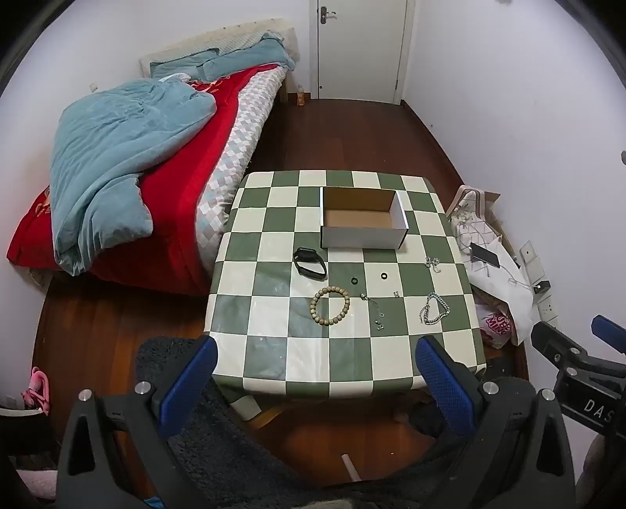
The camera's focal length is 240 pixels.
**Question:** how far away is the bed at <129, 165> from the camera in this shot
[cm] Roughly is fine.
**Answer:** 50 cm

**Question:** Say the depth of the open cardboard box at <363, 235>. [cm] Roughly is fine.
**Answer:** 48 cm

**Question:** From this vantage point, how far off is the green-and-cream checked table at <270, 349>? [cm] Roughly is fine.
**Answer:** 41 cm

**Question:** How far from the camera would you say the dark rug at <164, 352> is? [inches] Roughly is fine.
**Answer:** 15 in

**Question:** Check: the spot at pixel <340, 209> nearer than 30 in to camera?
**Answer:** yes

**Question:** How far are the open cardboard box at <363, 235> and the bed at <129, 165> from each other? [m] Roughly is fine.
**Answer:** 0.69 m

